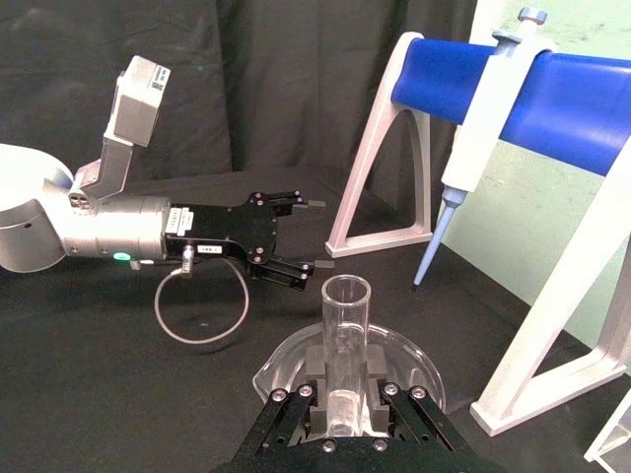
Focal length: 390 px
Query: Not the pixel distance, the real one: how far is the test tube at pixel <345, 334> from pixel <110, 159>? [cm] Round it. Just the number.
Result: 22
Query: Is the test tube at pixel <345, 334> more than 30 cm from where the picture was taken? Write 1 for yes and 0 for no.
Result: 0
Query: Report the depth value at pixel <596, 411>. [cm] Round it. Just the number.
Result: 33
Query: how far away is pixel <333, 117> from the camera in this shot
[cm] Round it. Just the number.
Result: 80
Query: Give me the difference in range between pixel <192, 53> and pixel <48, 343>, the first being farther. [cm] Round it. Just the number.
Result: 28
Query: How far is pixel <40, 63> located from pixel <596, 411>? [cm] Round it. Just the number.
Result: 81
